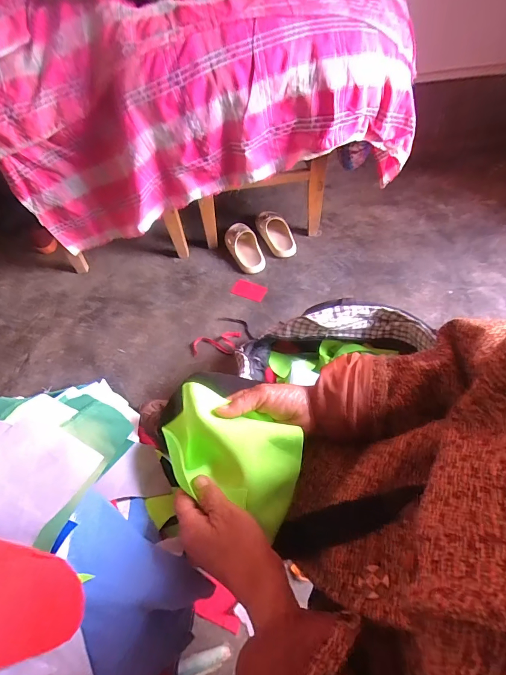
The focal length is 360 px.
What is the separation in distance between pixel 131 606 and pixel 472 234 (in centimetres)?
131.1

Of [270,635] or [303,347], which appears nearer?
[270,635]

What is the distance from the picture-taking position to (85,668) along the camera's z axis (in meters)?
0.259

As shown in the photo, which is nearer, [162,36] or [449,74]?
[162,36]

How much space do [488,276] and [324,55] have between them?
2.508ft

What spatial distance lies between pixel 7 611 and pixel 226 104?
83.9 cm

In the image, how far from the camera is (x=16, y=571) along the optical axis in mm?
248

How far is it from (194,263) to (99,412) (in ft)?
2.773

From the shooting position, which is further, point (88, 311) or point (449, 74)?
point (449, 74)

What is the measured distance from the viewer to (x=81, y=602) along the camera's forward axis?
261 millimetres

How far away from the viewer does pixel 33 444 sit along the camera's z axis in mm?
309

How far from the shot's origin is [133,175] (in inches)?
33.71

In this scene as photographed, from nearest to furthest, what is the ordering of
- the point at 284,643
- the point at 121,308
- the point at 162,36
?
the point at 284,643, the point at 162,36, the point at 121,308

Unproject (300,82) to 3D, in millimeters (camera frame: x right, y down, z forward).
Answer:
(97, -516, 722)

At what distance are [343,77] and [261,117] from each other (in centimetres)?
18.0

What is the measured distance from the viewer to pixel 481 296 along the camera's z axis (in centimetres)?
103.3

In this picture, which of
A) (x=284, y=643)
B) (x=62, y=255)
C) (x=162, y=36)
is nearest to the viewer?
(x=284, y=643)

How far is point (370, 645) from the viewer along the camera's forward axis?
26.8 centimetres

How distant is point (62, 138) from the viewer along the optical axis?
32.51 inches

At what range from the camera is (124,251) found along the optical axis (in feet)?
3.933

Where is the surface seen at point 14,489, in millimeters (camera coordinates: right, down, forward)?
(-186, 118, 278)

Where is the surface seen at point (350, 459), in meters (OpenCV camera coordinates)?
(0.106, 0.133, 0.387)

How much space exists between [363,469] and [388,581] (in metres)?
0.089
